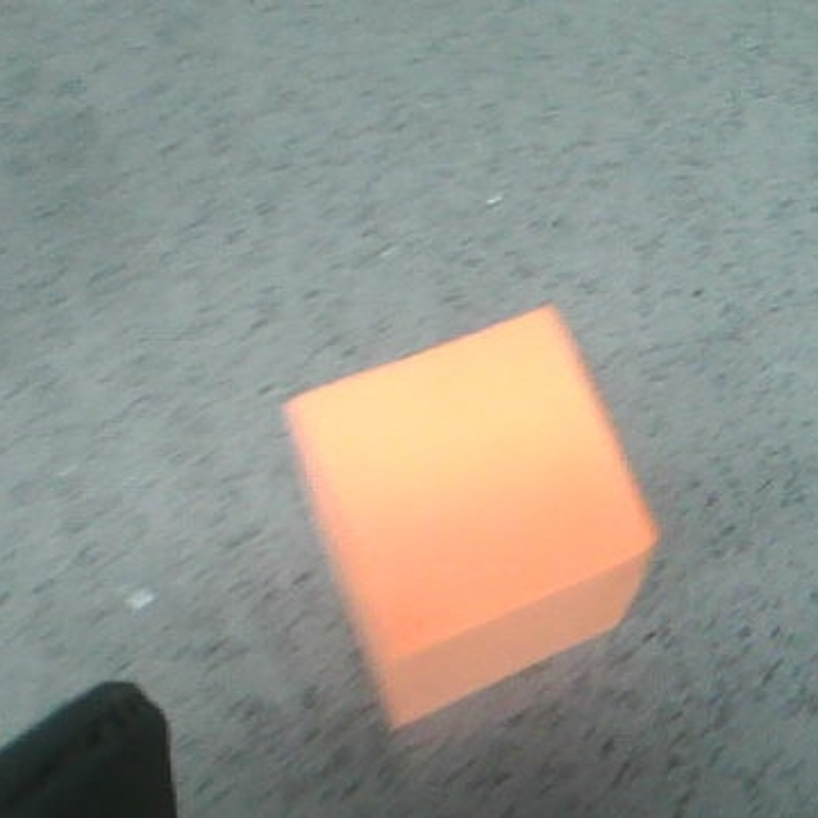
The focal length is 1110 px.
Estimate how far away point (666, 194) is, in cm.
33.3
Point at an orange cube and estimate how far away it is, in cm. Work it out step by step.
Pixel: (489, 532)
Endpoints: (335, 565), (624, 454)
Size in pixels = sqrt((624 - 335)**2 + (565 - 454)**2) = 310 px
Actual size ~ 6.3 cm
Depth = focal length * actual size / size in pixels = 1110 * 6.3 / 310 = 22.6 cm
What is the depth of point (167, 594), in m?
0.272
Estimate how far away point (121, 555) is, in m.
0.275
